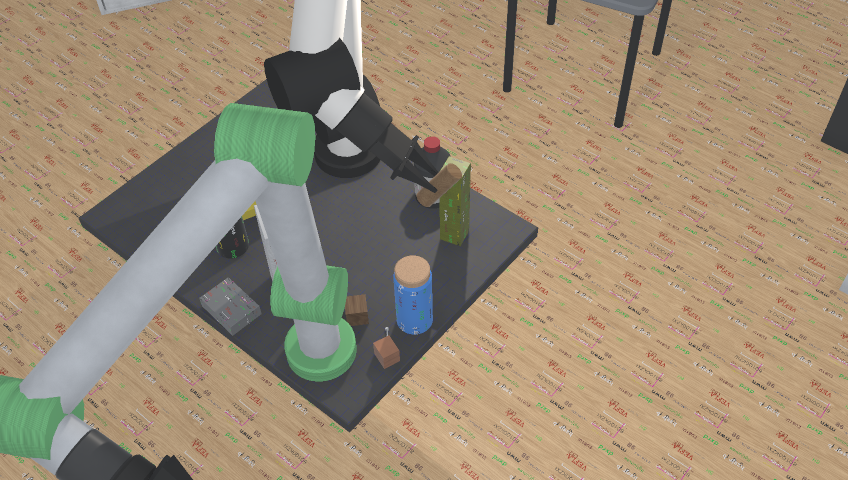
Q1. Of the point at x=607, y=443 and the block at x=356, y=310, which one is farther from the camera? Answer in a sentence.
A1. That would be the point at x=607, y=443.

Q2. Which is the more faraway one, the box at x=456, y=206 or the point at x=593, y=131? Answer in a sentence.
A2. The more distant is the point at x=593, y=131.

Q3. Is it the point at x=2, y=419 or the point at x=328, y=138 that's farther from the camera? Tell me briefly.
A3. The point at x=328, y=138.

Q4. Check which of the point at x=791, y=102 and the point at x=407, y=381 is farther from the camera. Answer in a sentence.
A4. That's the point at x=791, y=102.

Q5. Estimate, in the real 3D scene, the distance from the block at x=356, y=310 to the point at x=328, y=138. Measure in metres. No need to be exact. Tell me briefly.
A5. About 0.4 metres.

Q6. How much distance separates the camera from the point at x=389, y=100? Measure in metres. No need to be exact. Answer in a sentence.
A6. The camera is 3.1 metres from the point at x=389, y=100.

